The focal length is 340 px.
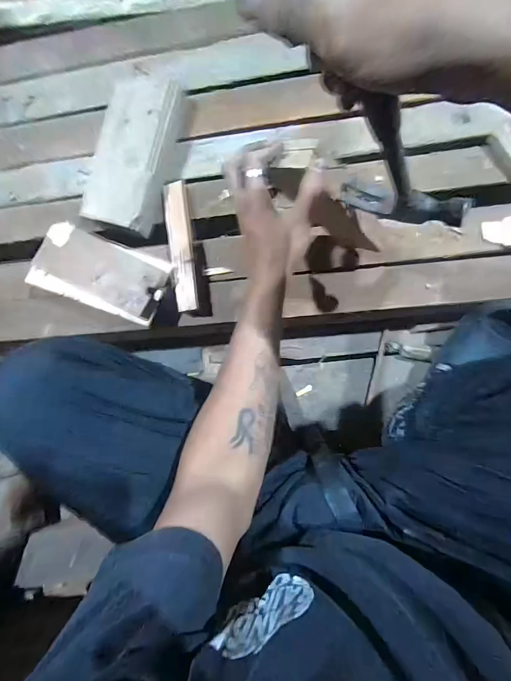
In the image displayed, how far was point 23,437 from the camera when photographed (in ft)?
1.017

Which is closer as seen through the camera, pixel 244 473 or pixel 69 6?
pixel 244 473

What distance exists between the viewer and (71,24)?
67.7 centimetres

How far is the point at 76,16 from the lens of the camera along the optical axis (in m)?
0.681

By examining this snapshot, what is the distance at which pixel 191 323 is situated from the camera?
1.922 feet

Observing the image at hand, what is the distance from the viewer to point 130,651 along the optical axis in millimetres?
185

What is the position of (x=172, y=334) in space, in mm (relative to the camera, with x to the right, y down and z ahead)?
(-161, -13, 654)

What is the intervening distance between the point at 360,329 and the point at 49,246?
1.721 feet

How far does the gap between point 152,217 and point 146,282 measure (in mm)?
133

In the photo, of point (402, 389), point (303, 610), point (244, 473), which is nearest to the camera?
point (303, 610)

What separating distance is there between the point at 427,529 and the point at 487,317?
38.8 cm

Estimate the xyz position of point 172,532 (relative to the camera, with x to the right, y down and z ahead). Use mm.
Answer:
(-62, 145, 253)

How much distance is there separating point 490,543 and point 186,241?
0.533 metres

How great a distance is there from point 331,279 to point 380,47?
409 mm

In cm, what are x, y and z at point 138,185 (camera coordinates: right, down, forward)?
(-18.6, -24.6, 53.4)

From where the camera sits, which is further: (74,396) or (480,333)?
(480,333)

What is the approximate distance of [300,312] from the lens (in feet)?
1.822

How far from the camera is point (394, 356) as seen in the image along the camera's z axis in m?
0.655

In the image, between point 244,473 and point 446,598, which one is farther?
point 244,473

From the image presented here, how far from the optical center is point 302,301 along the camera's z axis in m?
0.555

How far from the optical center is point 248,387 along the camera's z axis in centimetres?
34.4

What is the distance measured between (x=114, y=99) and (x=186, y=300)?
13.55 inches

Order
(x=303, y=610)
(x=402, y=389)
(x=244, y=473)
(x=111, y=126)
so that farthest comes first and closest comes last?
(x=402, y=389) → (x=111, y=126) → (x=244, y=473) → (x=303, y=610)
